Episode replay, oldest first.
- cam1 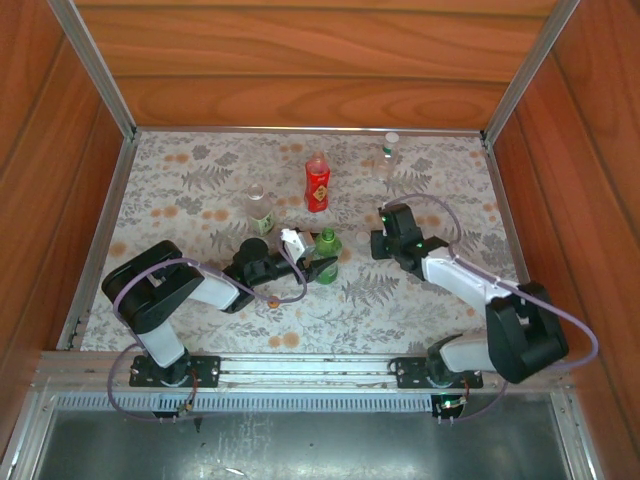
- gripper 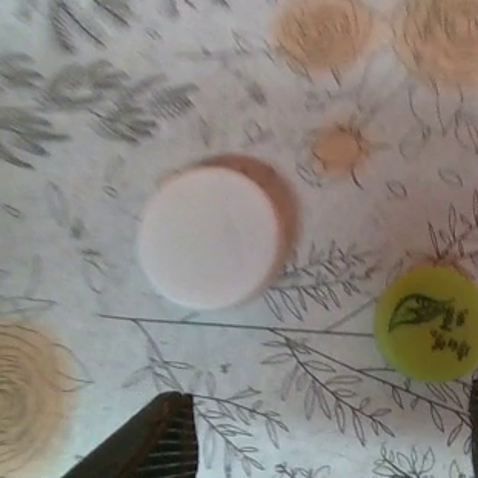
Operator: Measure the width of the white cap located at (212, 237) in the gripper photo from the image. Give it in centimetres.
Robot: 3.9
